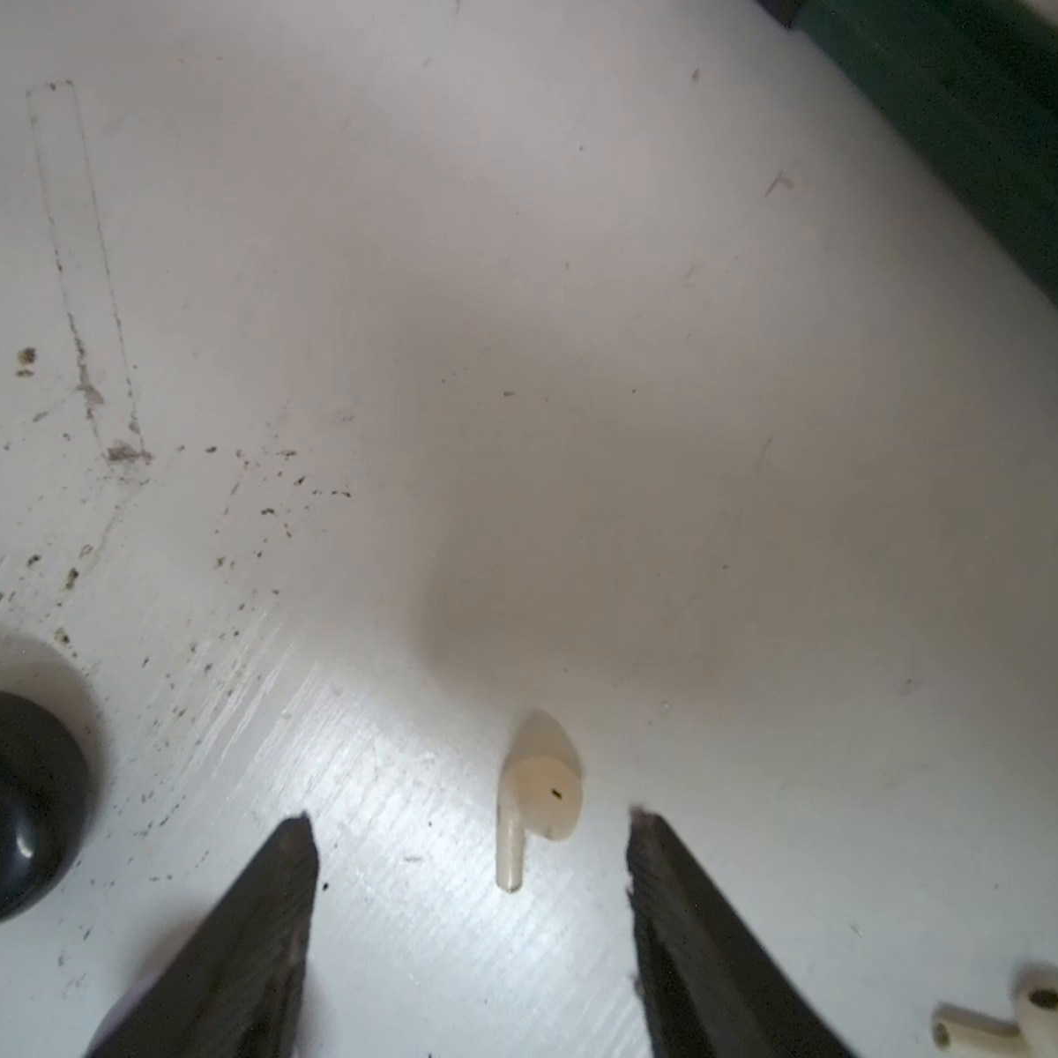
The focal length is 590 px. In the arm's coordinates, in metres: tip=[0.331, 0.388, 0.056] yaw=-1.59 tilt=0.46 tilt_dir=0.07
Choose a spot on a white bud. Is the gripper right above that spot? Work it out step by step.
White bud: at (537, 796)
Where the gripper would land: (473, 750)
Error right in the picture ≈ 0.015 m
Error up in the picture ≈ -0.010 m
Picture right, in the arm's axes = (cos(yaw), sin(yaw)) = (cos(-1.59), sin(-1.59)) = (-0.019, -1.000)
Picture up, in the arm's axes = (-sin(yaw), cos(yaw)) = (1.000, -0.019)
Move = error right × picture right + error up × picture up = 0.015 × (-0.019, -1.000) + (-0.010) × (1.000, -0.019) = (-0.010, -0.015) m
Target = tip + move = (0.331, 0.388) + (-0.010, -0.015) = (0.321, 0.373) m
Distance to move = √((-0.010)² + (-0.015)²) = 0.018 m
Lined up (within 0.02 m)? 0.018 < 0.02, so yes
